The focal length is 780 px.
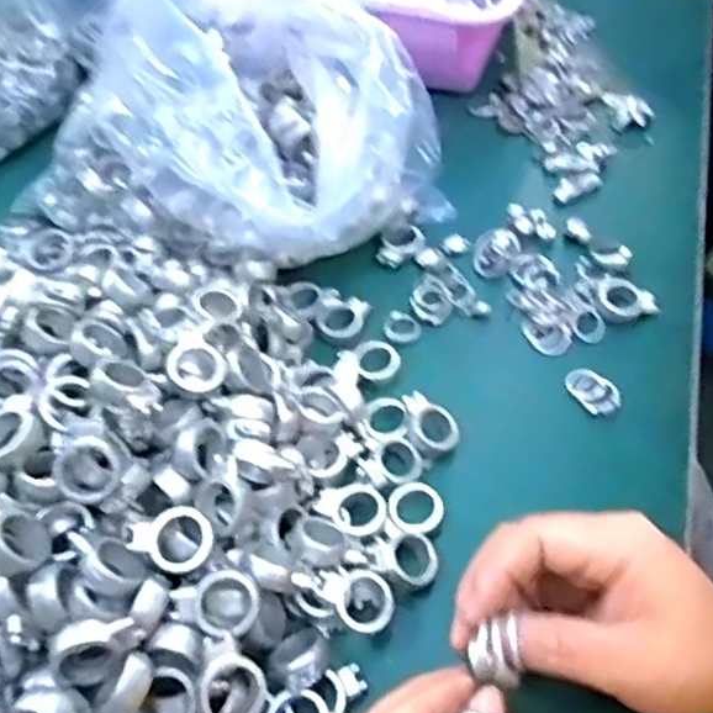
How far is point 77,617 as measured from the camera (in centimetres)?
30.6

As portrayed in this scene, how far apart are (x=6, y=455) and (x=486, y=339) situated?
10.20 inches

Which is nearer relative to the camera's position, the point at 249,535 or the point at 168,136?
the point at 249,535

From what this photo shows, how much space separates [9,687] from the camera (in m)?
0.309

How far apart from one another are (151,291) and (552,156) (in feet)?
0.979

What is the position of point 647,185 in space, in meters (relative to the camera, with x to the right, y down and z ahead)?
(0.199, -0.117, 0.525)

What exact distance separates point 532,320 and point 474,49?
0.749 ft

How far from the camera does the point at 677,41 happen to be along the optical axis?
634mm

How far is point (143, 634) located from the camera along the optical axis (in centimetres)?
30.9

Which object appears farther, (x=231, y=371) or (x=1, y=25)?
(x=1, y=25)

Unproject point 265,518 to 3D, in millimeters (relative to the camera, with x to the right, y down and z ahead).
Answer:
(-40, 73, 357)

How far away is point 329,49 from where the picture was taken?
444 millimetres

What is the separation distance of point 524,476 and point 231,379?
162mm

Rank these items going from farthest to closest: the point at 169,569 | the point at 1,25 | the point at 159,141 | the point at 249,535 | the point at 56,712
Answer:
the point at 1,25, the point at 159,141, the point at 249,535, the point at 169,569, the point at 56,712

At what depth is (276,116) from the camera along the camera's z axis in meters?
0.483

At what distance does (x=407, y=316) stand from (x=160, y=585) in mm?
214

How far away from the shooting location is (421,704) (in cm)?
27.0

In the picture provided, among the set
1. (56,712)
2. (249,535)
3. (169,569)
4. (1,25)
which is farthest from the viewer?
(1,25)

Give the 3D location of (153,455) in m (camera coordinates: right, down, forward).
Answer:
(-0.094, 0.046, 0.367)

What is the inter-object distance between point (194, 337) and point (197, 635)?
0.135 meters

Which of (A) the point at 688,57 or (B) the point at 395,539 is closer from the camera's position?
(B) the point at 395,539

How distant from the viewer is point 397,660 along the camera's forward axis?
347mm

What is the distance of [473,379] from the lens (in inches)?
17.48
